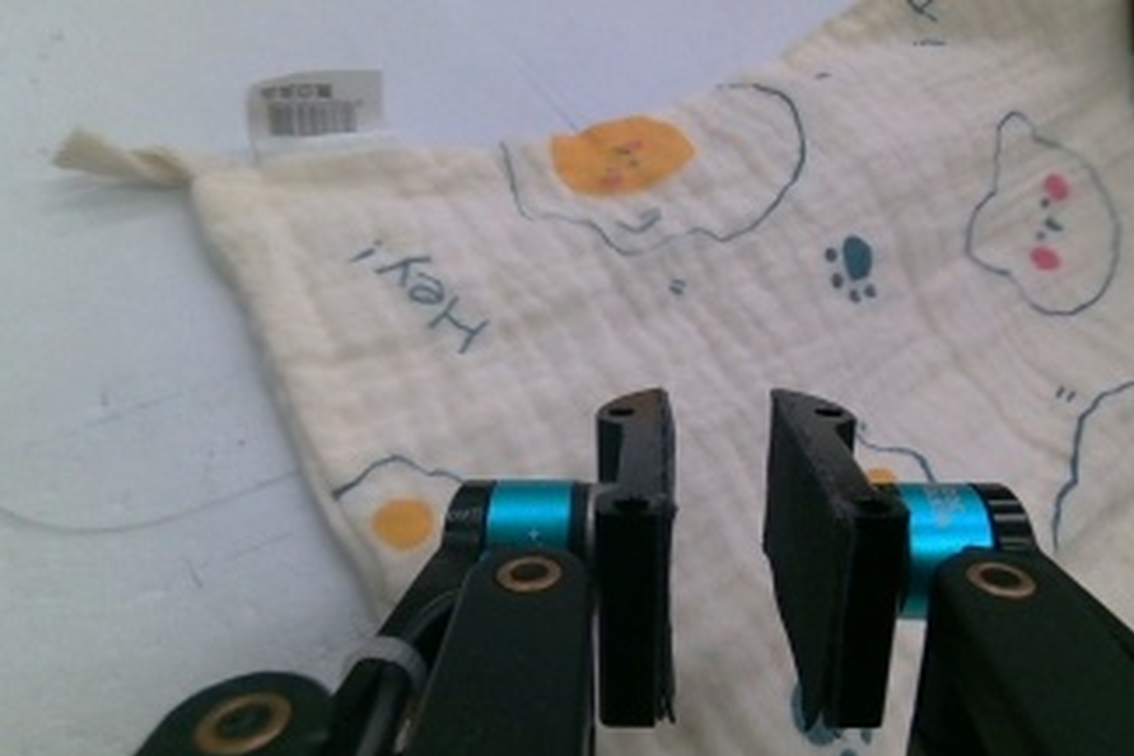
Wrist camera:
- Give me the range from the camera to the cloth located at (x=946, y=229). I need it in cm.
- The camera is separated from the cloth located at (x=946, y=229) by 21.1cm.
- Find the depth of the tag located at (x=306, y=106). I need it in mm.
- The tag located at (x=306, y=106) appears at a camera distance of 185mm.
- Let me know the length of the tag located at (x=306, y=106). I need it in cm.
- At its longest, the tag located at (x=306, y=106) measures roughly 3.1cm.
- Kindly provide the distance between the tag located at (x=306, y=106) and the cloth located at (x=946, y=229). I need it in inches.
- The tag located at (x=306, y=106) and the cloth located at (x=946, y=229) sit about 6.7in from each other.
